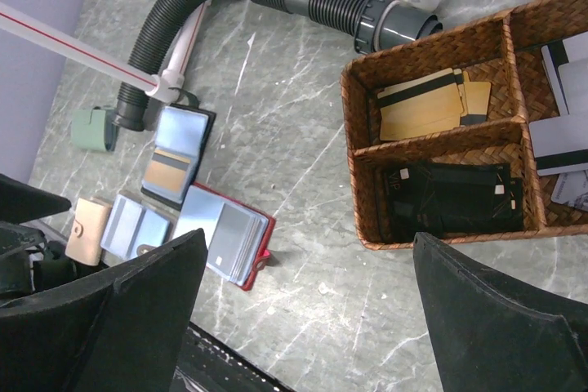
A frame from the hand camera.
Seen in this image, does the brown woven basket seen at (492, 45) lie right or left of the gripper?
Right.

Would a 25 inches forward shift leave the gripper's fingertips beyond the brown woven basket seen at (492, 45)?
Yes.

